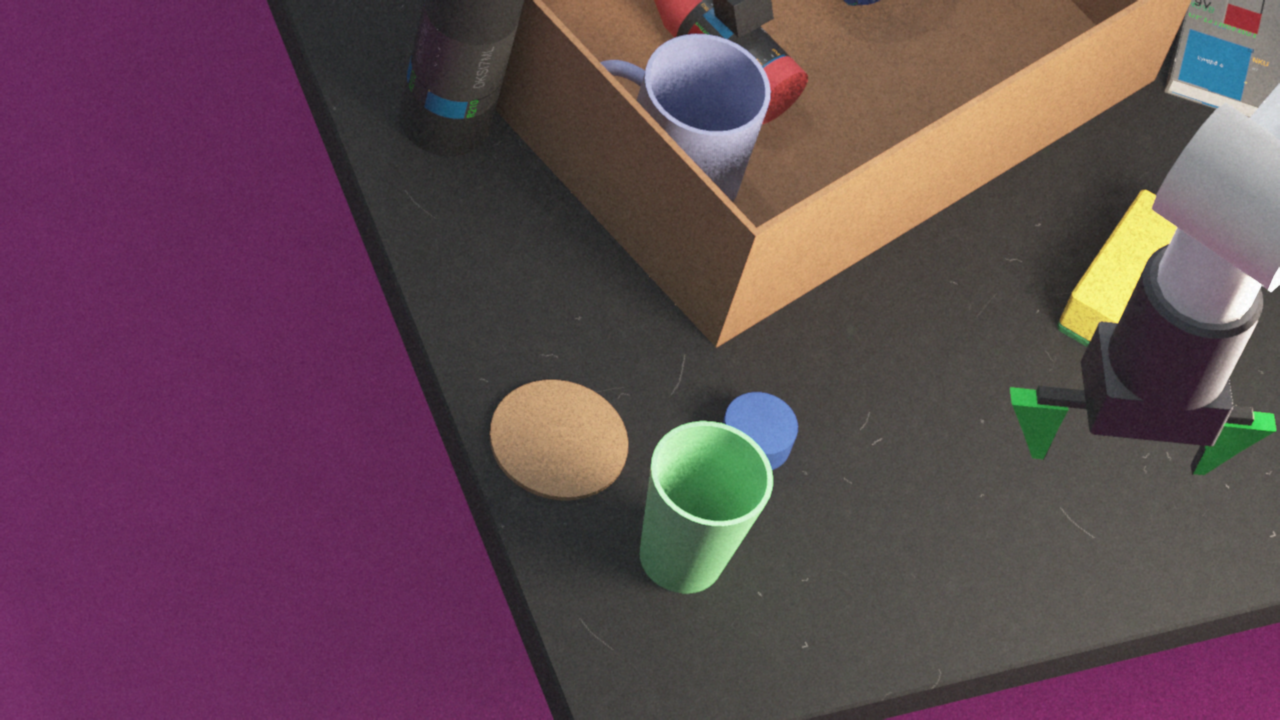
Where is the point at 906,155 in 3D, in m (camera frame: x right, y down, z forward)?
(0.166, -0.127, 2.677)

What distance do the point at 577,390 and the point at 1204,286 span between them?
613mm

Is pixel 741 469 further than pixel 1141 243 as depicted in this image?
No

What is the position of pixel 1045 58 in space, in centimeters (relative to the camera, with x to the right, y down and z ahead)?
(25.7, -19.1, 272.7)

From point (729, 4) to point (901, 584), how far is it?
40.2 cm

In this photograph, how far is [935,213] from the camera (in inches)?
109.98

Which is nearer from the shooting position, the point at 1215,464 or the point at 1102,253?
the point at 1215,464

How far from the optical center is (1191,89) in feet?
9.463

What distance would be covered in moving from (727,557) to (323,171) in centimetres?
104.6

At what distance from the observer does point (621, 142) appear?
2672mm

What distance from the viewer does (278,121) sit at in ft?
11.632

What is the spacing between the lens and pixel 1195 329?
2152 millimetres

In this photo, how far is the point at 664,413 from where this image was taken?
2.664 metres

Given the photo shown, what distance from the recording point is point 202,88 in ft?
11.647

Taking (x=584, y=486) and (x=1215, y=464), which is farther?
(x=584, y=486)

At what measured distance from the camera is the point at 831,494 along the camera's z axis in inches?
104.44

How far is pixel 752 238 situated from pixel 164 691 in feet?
2.673
